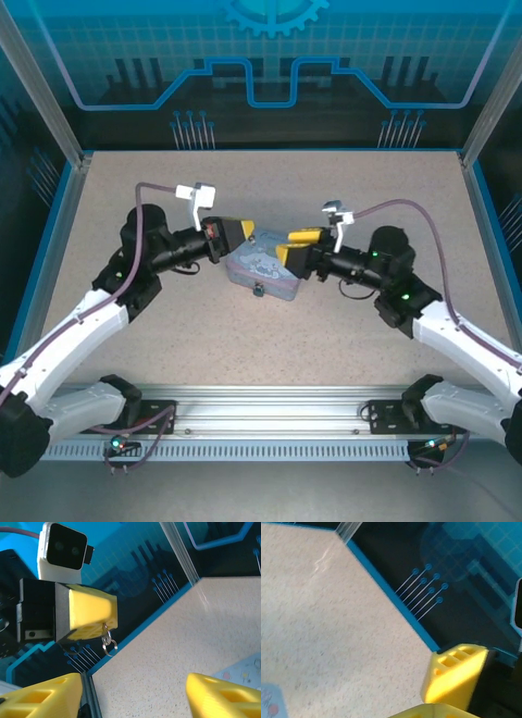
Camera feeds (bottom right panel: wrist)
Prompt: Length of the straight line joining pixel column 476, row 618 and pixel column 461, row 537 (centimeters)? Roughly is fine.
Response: 22

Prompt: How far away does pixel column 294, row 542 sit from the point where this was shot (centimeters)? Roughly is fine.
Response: 69

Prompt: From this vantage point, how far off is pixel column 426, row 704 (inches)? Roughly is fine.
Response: 3

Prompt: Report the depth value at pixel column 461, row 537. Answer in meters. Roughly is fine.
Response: 0.72

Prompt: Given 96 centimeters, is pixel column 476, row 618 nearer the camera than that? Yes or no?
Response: Yes

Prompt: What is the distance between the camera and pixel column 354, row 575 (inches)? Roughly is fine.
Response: 30

